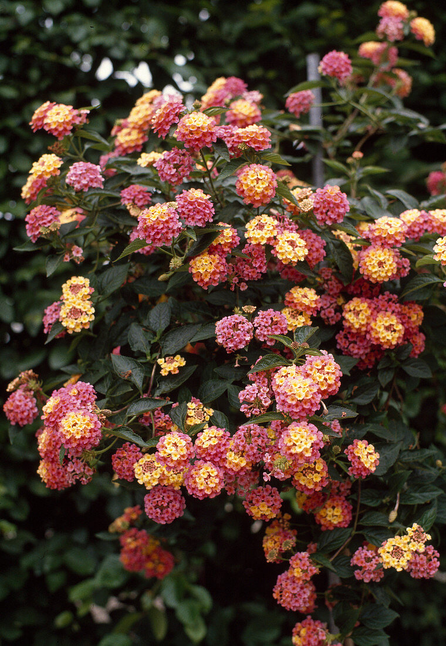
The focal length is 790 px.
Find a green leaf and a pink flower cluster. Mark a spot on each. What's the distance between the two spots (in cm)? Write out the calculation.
Green leaf: at (269, 363), depth: about 52.6 cm
Pink flower cluster: at (233, 332), depth: about 54.1 cm
Difference across the image: about 3.1 cm
Depth difference = 54.1 - 52.6 = 1.5 cm
Distance = sqrt(difference across the image^2 + depth difference^2) = sqrt(3.1^2 + 1.5^2) = 3.4 cm
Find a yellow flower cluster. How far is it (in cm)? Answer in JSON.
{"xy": [76, 305], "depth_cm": 59.6}
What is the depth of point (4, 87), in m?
0.878
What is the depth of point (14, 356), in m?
0.880
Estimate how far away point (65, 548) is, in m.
0.880
